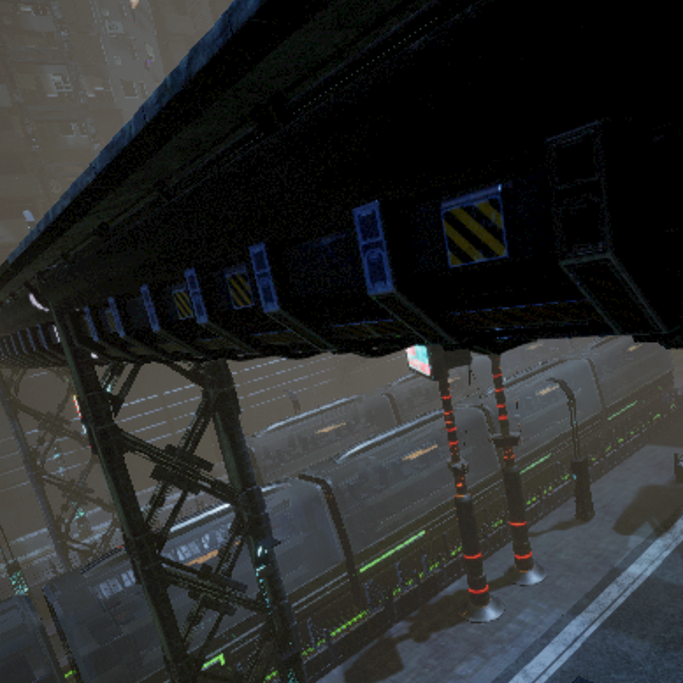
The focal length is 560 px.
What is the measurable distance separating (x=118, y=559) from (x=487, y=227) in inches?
579

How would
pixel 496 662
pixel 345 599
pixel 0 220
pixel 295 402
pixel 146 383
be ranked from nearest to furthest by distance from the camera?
pixel 496 662 < pixel 345 599 < pixel 295 402 < pixel 146 383 < pixel 0 220

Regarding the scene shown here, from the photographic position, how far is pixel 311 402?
152 feet

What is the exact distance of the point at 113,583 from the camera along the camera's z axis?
22824 millimetres

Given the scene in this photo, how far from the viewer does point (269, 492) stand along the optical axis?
17.2 metres

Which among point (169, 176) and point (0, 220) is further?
point (0, 220)

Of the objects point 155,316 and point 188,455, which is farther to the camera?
point 188,455

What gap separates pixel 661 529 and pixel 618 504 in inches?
98.4

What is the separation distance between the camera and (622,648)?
13.7 metres

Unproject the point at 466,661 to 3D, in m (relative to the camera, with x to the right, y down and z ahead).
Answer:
(3.48, 8.94, 14.46)

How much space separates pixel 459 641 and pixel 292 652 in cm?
552

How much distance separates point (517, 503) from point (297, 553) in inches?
312

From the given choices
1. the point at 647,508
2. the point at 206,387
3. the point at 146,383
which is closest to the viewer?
the point at 206,387

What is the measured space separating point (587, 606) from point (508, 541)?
482 centimetres

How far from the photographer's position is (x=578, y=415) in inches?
1042

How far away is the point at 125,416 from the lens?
37.2 meters

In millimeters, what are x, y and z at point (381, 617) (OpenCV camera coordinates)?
(1265, 8675, 16527)

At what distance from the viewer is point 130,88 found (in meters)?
52.0

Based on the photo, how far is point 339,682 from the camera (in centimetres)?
1470

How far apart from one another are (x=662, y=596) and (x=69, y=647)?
16355mm

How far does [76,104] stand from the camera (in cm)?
4915

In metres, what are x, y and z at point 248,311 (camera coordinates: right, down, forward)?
(-0.91, -0.25, 5.68)

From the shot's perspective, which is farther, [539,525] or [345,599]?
[539,525]
